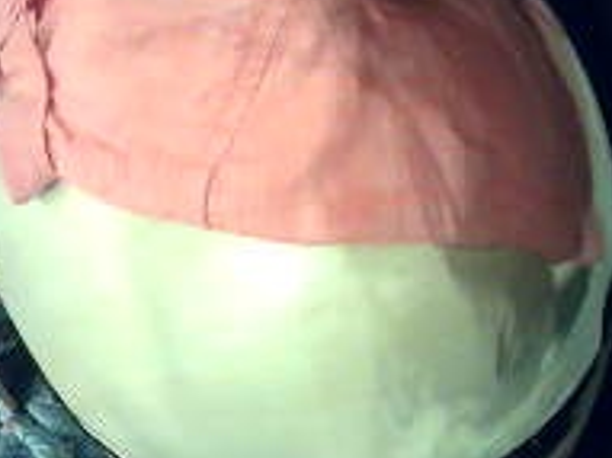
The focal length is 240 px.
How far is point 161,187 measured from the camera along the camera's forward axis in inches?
3.08

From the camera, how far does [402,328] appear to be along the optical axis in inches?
3.56

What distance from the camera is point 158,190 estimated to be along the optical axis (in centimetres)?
7.9

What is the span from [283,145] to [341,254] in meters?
0.040

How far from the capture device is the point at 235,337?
3.84 inches

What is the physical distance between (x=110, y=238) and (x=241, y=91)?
3.72 inches

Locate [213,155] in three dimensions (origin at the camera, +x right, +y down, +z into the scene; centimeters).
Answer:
(-3.0, -2.6, 7.7)

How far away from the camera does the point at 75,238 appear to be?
0.094 metres

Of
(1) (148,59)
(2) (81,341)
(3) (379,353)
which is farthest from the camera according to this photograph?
(2) (81,341)

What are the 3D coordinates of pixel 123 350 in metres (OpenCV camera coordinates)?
(-0.110, 0.082, 0.110)

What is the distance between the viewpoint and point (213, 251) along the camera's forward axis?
0.089m

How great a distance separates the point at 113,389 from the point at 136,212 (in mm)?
168

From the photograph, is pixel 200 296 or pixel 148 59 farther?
pixel 200 296

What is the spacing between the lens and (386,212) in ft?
0.250

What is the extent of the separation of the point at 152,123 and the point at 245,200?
48 mm

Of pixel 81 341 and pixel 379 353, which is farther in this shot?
pixel 81 341

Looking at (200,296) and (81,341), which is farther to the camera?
(81,341)

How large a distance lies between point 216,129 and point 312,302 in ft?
0.233

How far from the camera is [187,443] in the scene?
127 mm

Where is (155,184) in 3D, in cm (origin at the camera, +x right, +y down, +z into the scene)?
(-5.5, -1.9, 7.8)

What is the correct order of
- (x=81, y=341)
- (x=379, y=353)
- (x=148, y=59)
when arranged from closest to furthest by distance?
(x=148, y=59)
(x=379, y=353)
(x=81, y=341)

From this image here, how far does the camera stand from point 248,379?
0.103 meters

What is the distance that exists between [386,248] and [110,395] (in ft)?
0.772
